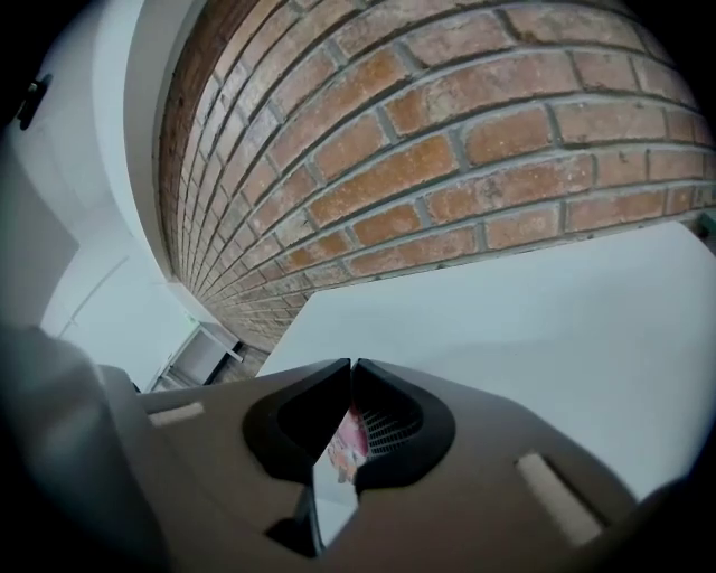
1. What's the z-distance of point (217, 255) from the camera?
0.535 metres
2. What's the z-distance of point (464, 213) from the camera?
0.183 metres
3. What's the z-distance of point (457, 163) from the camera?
0.150 metres
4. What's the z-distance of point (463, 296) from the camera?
0.188 metres
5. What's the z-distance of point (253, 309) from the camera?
0.757 metres
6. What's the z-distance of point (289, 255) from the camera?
0.368 metres
